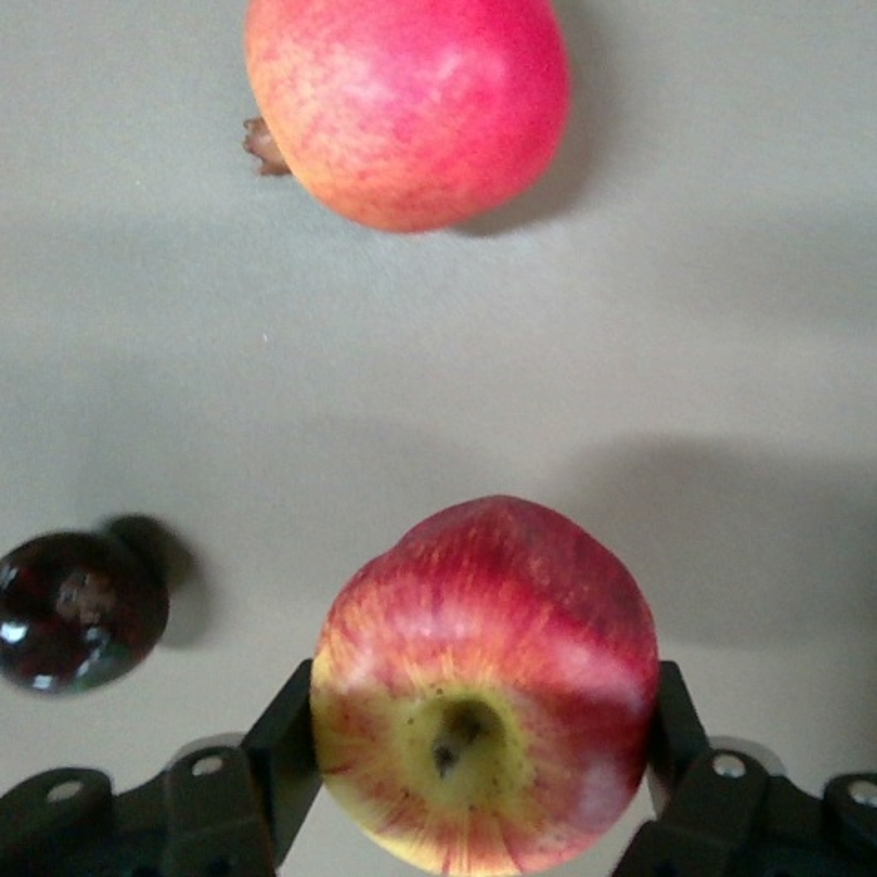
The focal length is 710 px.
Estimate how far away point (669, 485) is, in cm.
23.5
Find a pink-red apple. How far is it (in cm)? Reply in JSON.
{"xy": [408, 103], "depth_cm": 15.3}
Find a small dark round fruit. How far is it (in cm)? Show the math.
Pixel: (70, 609)
Opposite edges: (9, 554), (126, 672)
Apparent size = sqrt((126 - 9)**2 + (672 - 554)**2) = 166 px
Physical size ~ 5.8 cm
Distance = focal length * physical size / apparent size = 710 * 5.8 / 166 = 24.8 cm
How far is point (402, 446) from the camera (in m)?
0.25
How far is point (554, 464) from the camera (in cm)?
24.1
